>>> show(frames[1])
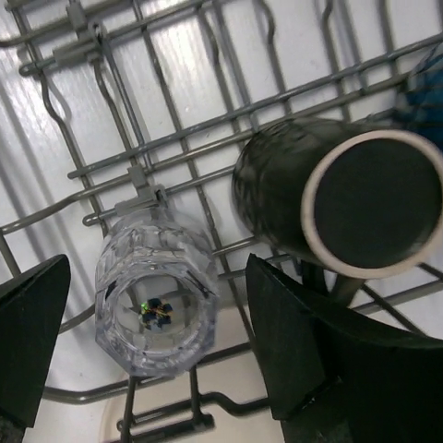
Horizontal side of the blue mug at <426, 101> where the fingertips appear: left
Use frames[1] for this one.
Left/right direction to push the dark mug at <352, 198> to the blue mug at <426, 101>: right.
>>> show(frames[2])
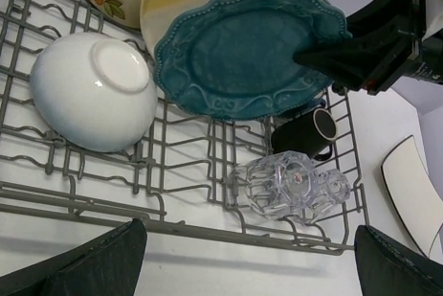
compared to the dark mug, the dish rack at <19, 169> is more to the left in this shot.
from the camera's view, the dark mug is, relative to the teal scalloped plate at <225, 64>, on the right.
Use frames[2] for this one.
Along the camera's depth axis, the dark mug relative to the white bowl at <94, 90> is farther.
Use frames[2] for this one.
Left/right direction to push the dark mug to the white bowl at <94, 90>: left.
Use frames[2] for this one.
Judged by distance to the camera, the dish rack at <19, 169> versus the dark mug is closer.
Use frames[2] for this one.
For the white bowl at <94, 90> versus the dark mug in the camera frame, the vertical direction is up.
